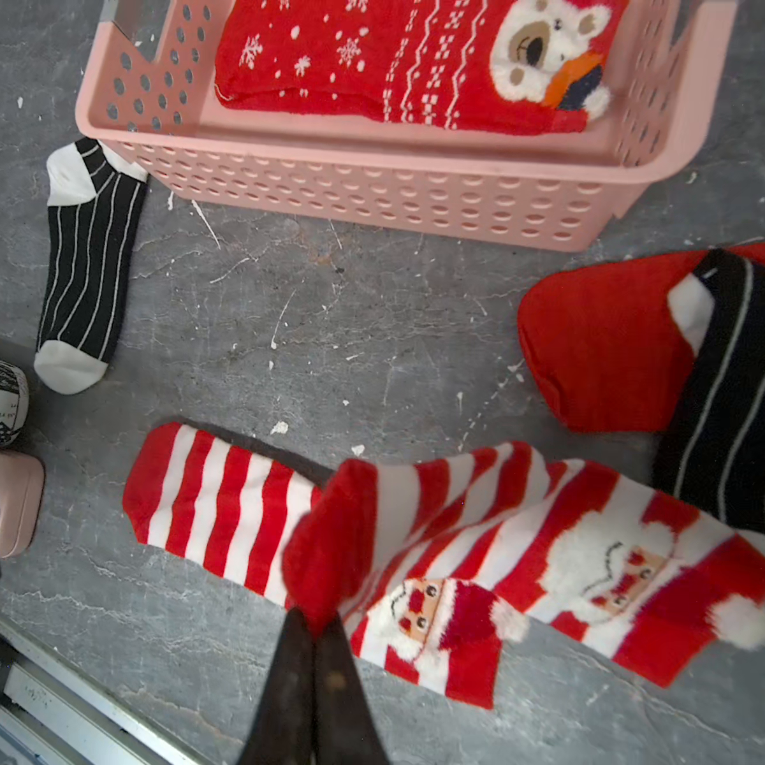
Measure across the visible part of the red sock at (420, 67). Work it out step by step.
Physical size: about 23.5 cm
Opposite edges: (216, 67), (603, 67)
Size in the image = 603 - 216 = 387 px
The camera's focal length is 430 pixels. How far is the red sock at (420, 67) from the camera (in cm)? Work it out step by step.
Depth = focal length * physical size / size in the image = 430 * 23.5 / 387 = 26.1 cm
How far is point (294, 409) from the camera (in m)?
0.271
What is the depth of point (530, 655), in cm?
21.6
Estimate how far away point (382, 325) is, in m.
0.260
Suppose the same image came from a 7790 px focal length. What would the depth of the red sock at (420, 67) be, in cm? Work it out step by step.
Depth = focal length * physical size / size in the image = 7790 * 23.5 / 387 = 473.0 cm
